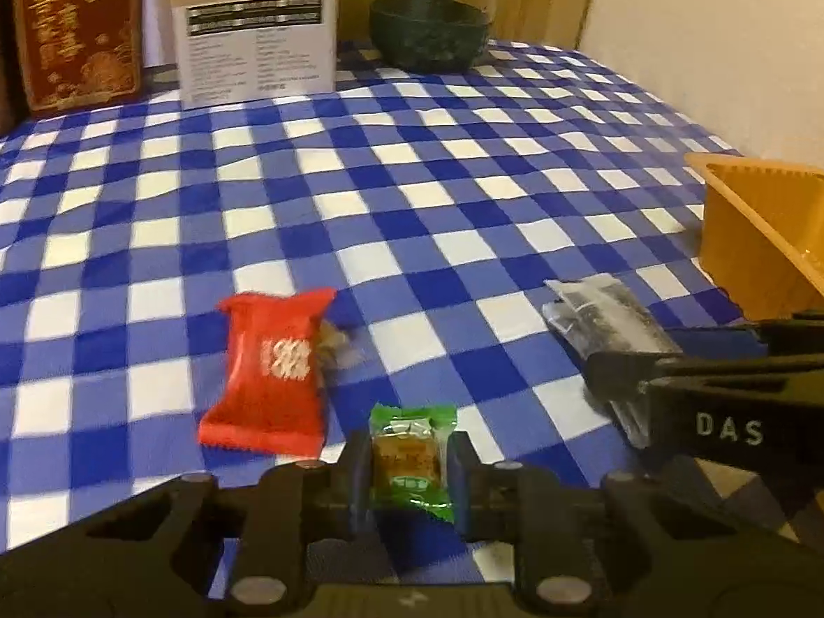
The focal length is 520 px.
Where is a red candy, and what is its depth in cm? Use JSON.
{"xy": [269, 410], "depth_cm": 18.4}
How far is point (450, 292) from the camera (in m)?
0.261
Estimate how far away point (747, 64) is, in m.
0.441
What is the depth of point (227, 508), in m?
0.089
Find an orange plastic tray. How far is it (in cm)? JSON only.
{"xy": [788, 224], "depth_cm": 33.8}
